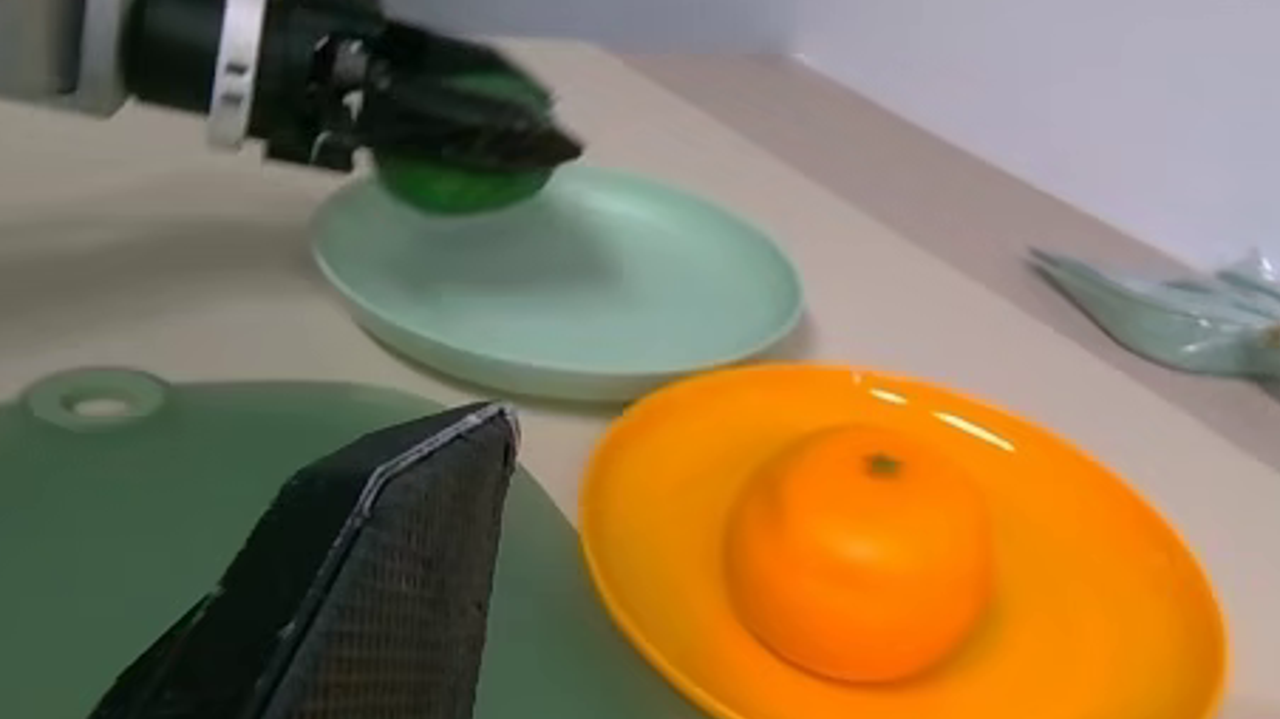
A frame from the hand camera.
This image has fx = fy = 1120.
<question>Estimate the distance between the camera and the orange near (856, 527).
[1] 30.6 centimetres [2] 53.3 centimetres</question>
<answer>[1]</answer>
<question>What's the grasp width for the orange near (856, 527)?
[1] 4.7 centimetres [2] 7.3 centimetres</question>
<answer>[2]</answer>
